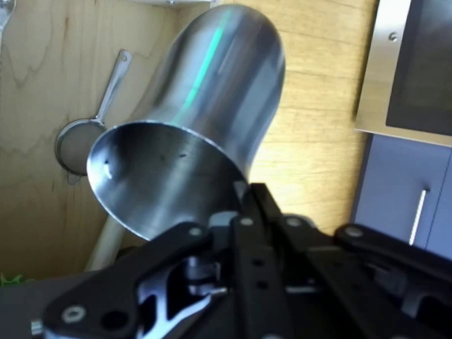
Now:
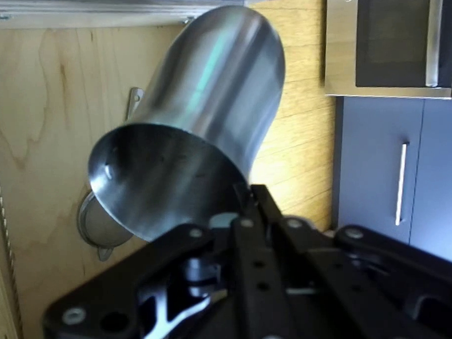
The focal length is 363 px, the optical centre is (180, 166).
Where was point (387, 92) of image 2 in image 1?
[415, 136]
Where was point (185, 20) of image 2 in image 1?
[171, 0]
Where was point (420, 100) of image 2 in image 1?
[447, 148]
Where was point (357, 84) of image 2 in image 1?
[387, 123]
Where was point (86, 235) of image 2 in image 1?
[60, 157]
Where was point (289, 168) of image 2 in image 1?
[304, 193]
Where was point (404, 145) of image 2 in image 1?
[424, 192]
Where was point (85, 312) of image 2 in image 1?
on the gripper
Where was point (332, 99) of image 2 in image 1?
[362, 135]
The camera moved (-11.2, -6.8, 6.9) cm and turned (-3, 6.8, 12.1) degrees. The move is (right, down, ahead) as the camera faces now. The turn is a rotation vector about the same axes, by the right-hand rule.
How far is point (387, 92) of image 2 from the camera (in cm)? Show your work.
In image 1: (415, 136)
Lens distortion: small
Without the rotation = (415, 136) rotated by (3, -6.8, -12.1) degrees = (347, 78)
Disparity in x = 347 − 387 = -40 px
Pixels from centre = 347 − 180 = 167 px
Depth = (focal length × move right − pixels from centre × move ahead) / disparity = (363 × (-11.2) − 167 × 6.9) / (-40) = (-4065.6 − 1152.3) / (-40) = -5217.9 / (-40) = 130.4 cm
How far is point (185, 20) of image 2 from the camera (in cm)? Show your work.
In image 1: (171, 0)
Lens distortion: small
Without the rotation = (171, 0) rotated by (3, -6.8, -12.1) degrees = (89, -16)
Disparity in x = 89 − 185 = -96 px
Pixels from centre = 89 − 180 = -91 px
Depth = (focal length × move right − pixels from centre × move ahead) / disparity = (363 × (-11.2) − (-91) × 6.9) / (-96) = (-4065.6 − (-627.9)) / (-96) = -3437.7 / (-96) = 35.8 cm
